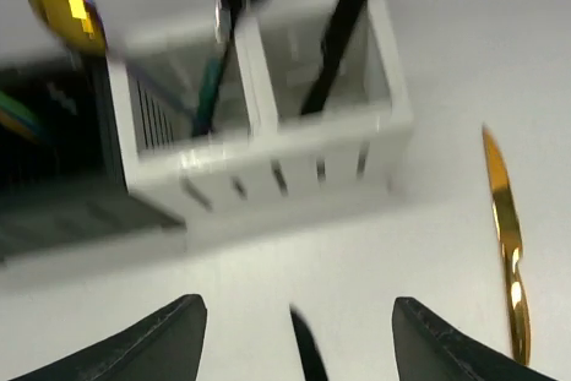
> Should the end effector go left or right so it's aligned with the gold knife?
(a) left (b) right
(b) right
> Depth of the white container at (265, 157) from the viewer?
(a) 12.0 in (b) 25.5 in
(a) 12.0 in
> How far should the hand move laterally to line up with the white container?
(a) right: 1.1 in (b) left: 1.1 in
(b) left: 1.1 in
